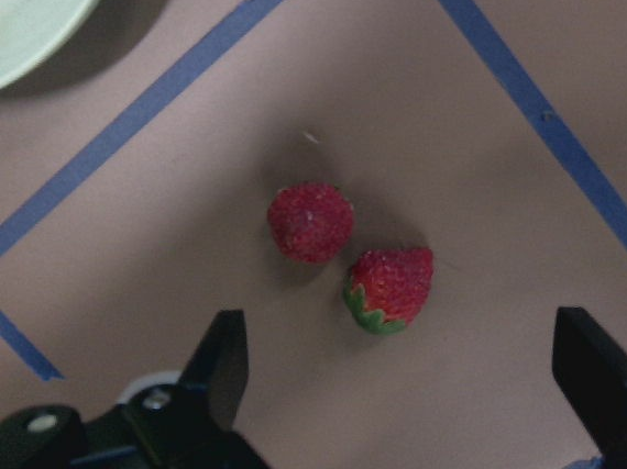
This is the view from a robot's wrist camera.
### Shift needed to aim at the strawberry at pixel (387, 288), excluding any forward motion in centimeters?
Left by 0.3 cm and up by 0.3 cm.

### With 4.1 cm more along my pointing direction, would I still be short of the strawberry at pixel (387, 288)?
No.

